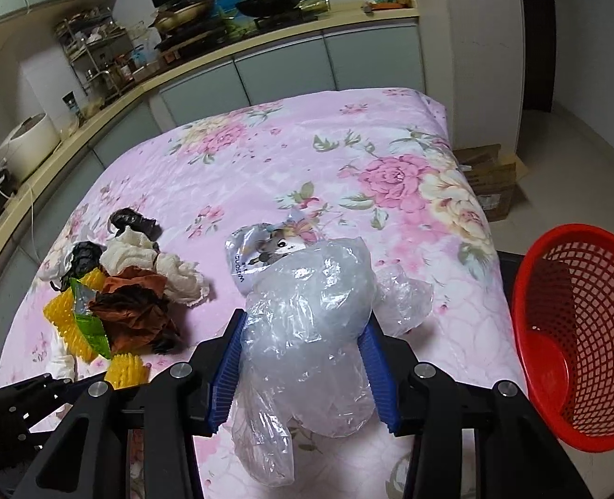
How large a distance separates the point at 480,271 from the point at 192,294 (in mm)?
217

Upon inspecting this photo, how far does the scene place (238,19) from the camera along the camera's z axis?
118.2 centimetres

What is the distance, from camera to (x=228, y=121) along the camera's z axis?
459mm

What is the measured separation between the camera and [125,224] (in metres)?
0.274

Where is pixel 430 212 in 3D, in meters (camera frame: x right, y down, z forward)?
(0.101, -0.030, 0.220)

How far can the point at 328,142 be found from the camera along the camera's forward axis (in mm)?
332

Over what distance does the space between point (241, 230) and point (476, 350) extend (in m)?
0.178

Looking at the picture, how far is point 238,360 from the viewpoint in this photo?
9.7cm

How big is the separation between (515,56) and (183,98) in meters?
1.316

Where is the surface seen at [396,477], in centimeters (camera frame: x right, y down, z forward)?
(4.8, 12.1, 11.2)

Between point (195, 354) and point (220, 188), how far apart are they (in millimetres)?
277

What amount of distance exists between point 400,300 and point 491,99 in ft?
3.425

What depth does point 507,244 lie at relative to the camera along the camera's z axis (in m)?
0.911

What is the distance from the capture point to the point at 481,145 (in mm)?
922

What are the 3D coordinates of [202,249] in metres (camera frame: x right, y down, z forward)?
(-0.101, 0.000, 0.267)

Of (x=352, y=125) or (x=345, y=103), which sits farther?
(x=345, y=103)

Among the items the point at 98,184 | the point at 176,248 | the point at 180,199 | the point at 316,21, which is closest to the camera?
the point at 176,248

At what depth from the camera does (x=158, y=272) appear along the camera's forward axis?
0.673 ft

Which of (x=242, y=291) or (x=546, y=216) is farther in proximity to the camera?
(x=546, y=216)

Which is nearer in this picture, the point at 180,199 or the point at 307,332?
the point at 307,332

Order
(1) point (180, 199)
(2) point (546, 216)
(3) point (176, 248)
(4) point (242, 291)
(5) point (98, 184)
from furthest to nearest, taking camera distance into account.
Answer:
(2) point (546, 216), (5) point (98, 184), (1) point (180, 199), (3) point (176, 248), (4) point (242, 291)

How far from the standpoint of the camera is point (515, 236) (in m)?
0.917

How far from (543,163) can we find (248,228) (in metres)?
1.662
